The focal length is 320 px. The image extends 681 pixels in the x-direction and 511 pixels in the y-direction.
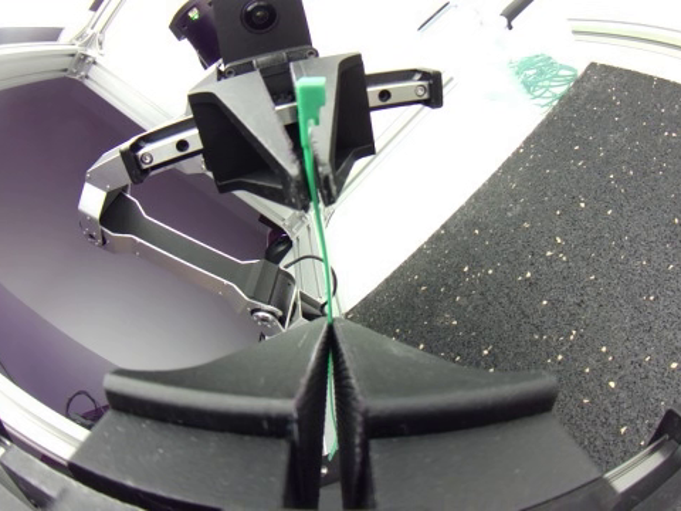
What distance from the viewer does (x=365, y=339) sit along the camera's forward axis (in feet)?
0.265

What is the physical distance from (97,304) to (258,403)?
161.5cm

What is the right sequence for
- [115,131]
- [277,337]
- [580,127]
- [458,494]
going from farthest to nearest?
[115,131], [580,127], [277,337], [458,494]

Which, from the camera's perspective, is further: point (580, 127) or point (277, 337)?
point (580, 127)

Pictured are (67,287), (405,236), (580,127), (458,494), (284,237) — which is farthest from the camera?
(67,287)

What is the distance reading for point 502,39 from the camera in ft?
0.982

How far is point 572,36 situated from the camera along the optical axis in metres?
0.371

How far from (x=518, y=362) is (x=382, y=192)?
467mm

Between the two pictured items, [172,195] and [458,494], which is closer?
[458,494]

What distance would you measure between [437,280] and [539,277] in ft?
0.454

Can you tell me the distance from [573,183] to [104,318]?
5.411 ft

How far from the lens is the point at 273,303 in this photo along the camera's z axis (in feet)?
1.372

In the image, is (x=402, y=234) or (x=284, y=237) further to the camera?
(x=284, y=237)

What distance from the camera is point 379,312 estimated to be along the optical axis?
0.449 meters

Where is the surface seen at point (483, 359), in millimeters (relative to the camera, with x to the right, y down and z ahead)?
(142, 105, 289)

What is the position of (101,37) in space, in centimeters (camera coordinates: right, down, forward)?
(-55.6, -49.8, 46.1)

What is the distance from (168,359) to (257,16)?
1537 mm

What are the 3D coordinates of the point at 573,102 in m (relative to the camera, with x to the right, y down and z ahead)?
(0.337, -0.213, 0.334)

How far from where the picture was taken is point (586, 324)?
0.219m

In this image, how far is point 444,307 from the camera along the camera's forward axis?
0.364 metres

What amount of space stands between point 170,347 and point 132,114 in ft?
3.828

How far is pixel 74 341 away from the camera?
37.62 inches

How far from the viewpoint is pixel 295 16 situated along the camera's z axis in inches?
4.95
